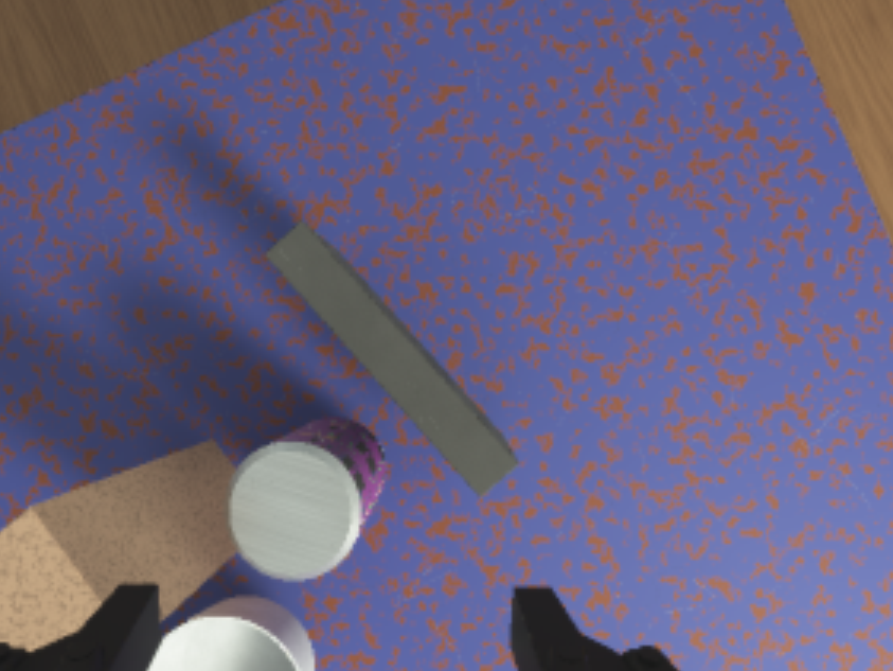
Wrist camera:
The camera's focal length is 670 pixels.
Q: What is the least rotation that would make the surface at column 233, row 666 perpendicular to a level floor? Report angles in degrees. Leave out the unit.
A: 90
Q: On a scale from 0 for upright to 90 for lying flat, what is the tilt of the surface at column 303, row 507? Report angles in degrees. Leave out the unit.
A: 90
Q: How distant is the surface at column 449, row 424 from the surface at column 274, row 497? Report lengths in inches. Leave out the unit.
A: 3.5
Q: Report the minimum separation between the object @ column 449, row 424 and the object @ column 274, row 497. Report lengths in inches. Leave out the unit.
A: 1.4
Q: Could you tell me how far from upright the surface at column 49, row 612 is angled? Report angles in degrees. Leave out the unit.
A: 90
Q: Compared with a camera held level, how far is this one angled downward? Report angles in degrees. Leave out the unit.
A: 89
